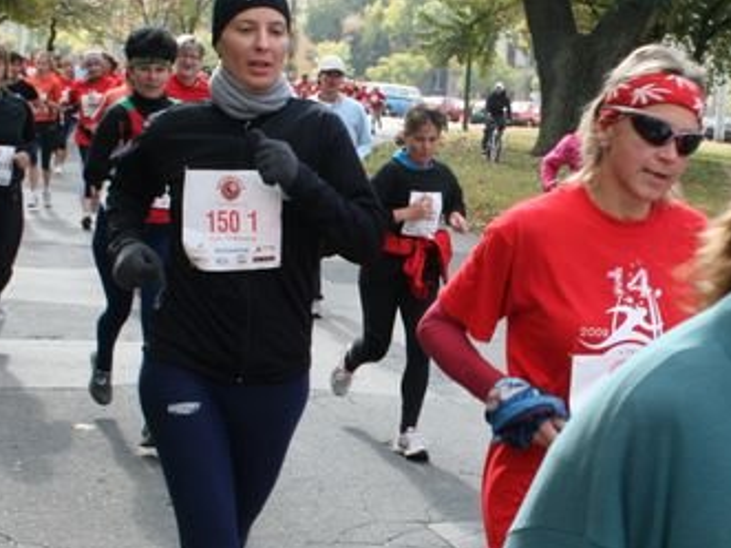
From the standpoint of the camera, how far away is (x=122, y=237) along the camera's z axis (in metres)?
5.10

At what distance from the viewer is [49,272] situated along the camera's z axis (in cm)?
1558

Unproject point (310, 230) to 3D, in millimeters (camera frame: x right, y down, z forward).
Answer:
(-150, -118, 4908)

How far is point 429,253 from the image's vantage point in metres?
9.90

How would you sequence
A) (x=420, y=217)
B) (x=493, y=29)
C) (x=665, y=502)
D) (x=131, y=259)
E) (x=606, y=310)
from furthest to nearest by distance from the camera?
1. (x=493, y=29)
2. (x=420, y=217)
3. (x=131, y=259)
4. (x=606, y=310)
5. (x=665, y=502)

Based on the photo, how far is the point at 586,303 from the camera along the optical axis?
13.7ft

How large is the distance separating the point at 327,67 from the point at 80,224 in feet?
21.1

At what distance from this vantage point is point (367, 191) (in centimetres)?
499

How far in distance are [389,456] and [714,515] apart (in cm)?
721

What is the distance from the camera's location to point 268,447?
4.75m

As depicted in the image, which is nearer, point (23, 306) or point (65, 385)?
point (65, 385)

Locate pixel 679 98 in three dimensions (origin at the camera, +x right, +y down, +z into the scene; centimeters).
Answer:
(75, -42, 418)

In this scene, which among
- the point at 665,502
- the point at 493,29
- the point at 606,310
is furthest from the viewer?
the point at 493,29

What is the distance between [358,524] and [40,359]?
4.17m

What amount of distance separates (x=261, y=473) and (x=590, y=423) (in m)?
2.81

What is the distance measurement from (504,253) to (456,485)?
14.5 ft

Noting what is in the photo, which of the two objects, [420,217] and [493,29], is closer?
[420,217]

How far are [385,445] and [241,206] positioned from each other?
15.4 ft

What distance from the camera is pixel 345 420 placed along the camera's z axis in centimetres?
998

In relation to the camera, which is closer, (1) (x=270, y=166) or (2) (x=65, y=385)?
(1) (x=270, y=166)

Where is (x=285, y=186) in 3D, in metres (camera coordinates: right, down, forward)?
(-0.21, -0.23, 4.67)

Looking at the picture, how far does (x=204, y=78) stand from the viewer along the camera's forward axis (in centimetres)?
1031

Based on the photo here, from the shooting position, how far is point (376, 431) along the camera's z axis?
9.71 m
